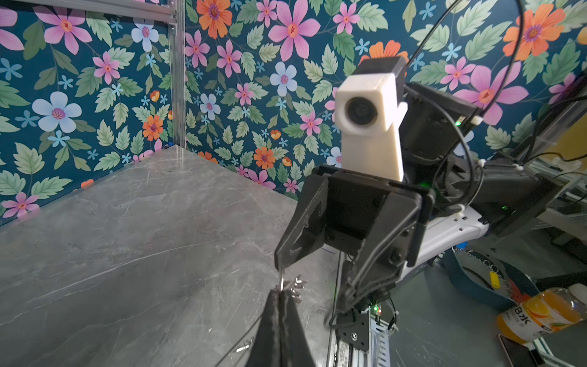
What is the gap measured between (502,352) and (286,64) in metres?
0.907

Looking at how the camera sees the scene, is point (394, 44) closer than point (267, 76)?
Yes

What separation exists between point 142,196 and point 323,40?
640 millimetres

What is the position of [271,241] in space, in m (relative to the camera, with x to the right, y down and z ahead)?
(-0.029, 0.148, 0.584)

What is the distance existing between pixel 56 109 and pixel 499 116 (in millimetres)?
1045

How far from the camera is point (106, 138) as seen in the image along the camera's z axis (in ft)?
1.936

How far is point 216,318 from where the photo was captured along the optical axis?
1.338 ft

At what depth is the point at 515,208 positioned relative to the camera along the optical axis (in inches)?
12.83

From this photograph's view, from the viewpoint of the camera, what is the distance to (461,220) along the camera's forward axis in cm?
32.8

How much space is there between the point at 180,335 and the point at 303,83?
2.112 feet

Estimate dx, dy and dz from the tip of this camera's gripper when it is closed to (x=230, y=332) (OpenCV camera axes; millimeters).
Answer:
(-98, 214, 302)

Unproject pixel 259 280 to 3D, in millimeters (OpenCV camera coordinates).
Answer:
(-54, 212, 489)

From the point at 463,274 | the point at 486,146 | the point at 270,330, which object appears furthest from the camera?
the point at 463,274

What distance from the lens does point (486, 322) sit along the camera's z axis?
0.563m

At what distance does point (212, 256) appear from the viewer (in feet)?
1.653

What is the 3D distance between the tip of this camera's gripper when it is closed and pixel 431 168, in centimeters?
21.6

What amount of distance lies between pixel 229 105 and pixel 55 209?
534 millimetres

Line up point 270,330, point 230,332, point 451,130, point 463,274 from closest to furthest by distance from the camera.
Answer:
point 270,330 < point 451,130 < point 230,332 < point 463,274

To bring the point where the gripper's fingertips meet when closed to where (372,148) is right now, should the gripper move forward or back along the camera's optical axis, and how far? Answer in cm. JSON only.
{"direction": "forward", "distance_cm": 7.1}

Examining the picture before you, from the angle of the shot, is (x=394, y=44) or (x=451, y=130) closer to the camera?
(x=451, y=130)

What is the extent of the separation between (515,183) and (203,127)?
2.799 feet

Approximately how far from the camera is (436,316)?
0.537 meters

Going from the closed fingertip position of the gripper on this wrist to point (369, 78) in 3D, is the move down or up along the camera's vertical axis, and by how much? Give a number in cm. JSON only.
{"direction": "up", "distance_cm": 11.4}

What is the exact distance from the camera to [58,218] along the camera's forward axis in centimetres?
47.2

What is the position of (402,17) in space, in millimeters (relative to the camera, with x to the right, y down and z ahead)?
(281, -364, 472)

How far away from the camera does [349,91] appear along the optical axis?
13.3cm

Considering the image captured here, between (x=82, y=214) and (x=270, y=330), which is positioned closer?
(x=270, y=330)
